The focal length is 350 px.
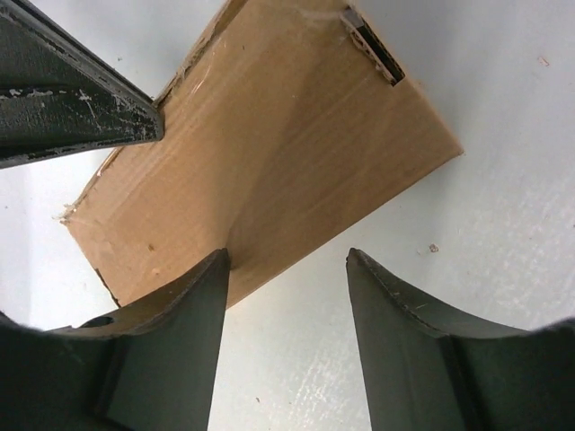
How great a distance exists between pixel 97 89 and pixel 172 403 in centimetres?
11.3

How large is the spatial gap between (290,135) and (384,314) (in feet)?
0.247

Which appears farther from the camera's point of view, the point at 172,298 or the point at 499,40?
the point at 499,40

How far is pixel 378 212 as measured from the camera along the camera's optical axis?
0.586 ft

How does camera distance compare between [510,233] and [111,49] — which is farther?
[111,49]

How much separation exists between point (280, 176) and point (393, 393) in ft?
0.281

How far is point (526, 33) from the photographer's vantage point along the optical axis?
0.142 metres

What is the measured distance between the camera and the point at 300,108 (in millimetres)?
134

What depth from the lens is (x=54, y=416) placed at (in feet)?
0.157

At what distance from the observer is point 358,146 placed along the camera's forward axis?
0.423 ft

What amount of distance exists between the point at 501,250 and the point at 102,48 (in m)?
0.259

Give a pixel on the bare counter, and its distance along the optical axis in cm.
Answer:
[503,180], 15.4 cm

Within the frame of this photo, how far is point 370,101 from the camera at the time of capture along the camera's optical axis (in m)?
0.125

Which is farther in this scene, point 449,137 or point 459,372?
point 449,137

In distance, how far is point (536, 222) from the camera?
151mm

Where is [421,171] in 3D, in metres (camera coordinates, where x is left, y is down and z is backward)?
(-0.047, -0.014, -0.123)

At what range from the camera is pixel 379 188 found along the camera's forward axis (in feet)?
0.425

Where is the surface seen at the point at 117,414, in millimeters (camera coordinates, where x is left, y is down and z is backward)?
(30, 37, -64)
